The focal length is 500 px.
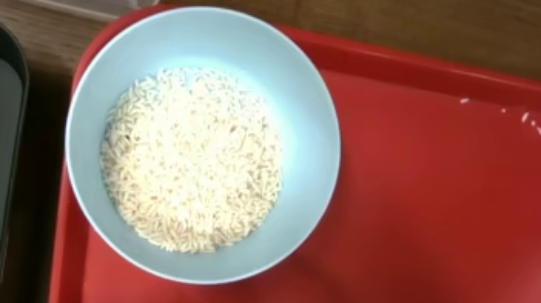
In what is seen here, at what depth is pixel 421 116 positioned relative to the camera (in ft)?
0.979

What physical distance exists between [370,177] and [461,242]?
0.075 metres

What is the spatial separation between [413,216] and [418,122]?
56 millimetres

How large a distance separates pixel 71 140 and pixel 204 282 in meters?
0.081

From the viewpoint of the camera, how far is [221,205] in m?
0.250

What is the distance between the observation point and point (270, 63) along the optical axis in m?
0.242

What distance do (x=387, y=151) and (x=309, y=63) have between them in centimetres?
9.0

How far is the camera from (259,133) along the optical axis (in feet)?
0.860

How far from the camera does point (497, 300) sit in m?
0.312

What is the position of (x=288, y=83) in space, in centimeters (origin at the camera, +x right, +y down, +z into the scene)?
(0.9, -3.2, 24.5)

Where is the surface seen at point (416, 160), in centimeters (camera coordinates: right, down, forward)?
(8.6, 0.6, 29.7)

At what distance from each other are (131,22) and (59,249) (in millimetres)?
111

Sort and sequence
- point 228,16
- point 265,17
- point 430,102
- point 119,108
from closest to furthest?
1. point 228,16
2. point 119,108
3. point 265,17
4. point 430,102

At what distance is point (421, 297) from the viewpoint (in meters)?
0.297

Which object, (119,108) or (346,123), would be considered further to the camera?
(346,123)

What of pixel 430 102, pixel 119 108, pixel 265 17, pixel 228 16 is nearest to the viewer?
pixel 228 16

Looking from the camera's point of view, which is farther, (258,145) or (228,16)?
(258,145)

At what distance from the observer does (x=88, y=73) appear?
0.666 ft

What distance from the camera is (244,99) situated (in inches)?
10.29

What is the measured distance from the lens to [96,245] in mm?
245

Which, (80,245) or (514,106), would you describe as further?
(514,106)

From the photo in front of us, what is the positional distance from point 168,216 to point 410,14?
0.182m

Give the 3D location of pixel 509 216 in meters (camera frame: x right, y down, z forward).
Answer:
(0.152, 0.041, 0.315)
